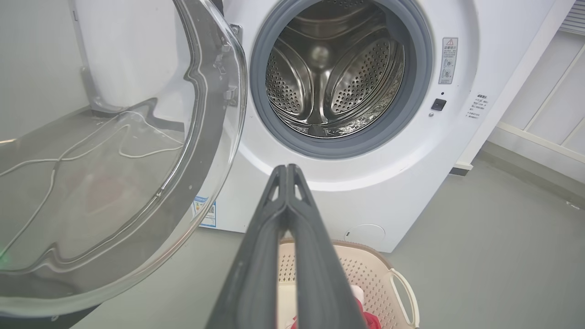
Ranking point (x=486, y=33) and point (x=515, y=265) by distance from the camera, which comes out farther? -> Point (x=515, y=265).
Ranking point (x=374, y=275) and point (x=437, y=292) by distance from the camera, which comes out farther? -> Point (x=437, y=292).
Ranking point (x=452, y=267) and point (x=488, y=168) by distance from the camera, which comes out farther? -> Point (x=488, y=168).
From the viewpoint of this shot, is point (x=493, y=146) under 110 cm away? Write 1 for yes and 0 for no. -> 0
